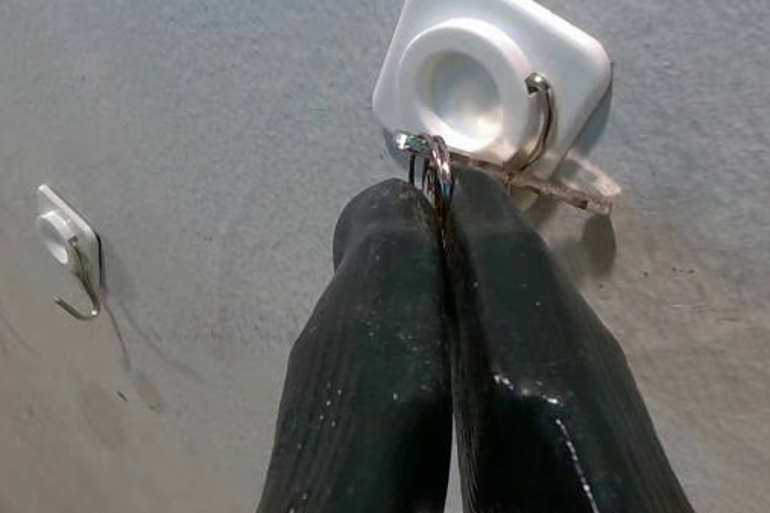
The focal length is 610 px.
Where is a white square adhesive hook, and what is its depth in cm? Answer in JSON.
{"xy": [471, 47], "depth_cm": 11.4}
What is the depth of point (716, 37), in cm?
9.6
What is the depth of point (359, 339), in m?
0.062
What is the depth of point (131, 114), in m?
0.215
